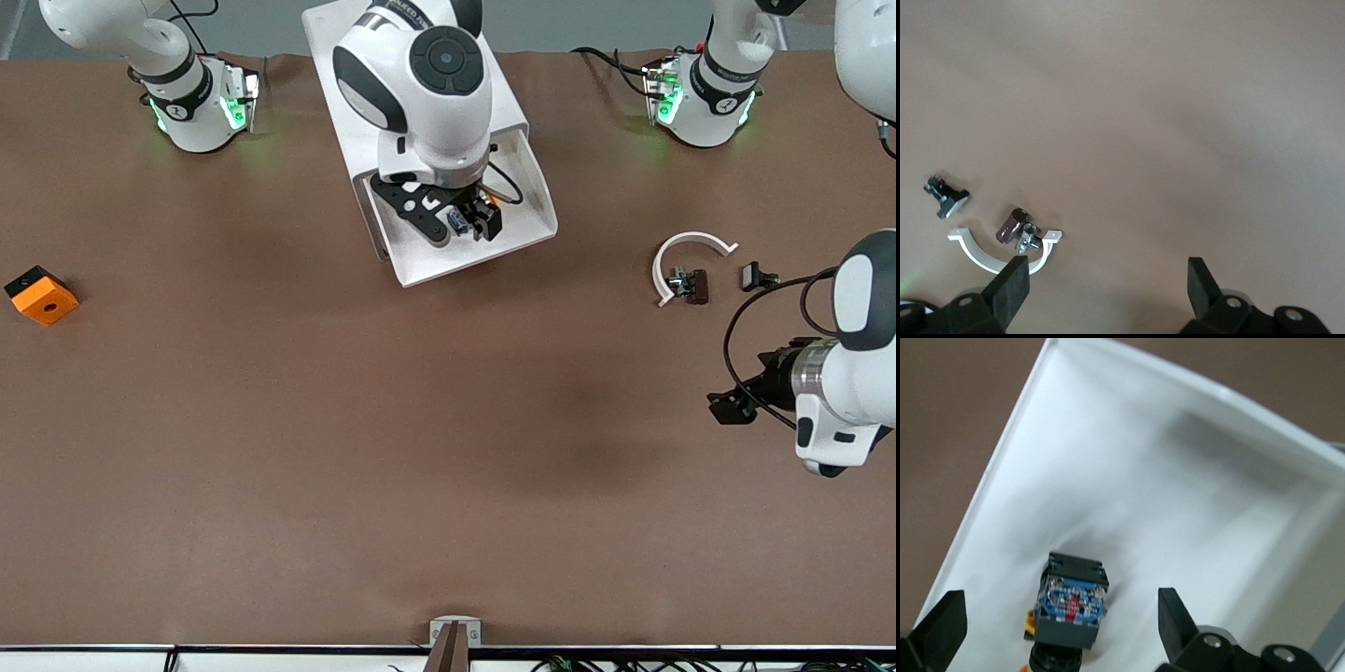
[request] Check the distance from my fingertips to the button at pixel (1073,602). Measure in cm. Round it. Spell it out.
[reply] One centimetre.
